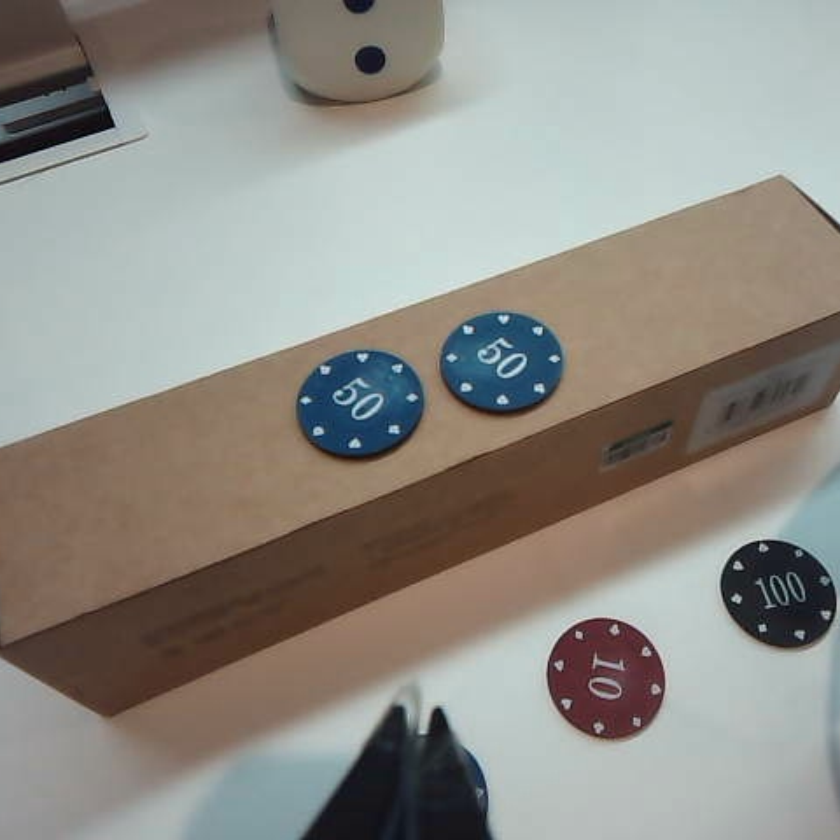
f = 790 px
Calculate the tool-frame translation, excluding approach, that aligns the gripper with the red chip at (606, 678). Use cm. 4.6 centimeters to the right / 12.2 centimeters down
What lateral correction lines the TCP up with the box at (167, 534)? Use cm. 8.2 centimeters to the left
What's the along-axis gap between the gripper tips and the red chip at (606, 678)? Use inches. 4.9 inches
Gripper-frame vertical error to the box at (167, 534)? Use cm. 5.5 centimeters down
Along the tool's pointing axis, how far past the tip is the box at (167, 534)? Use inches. 4.4 inches
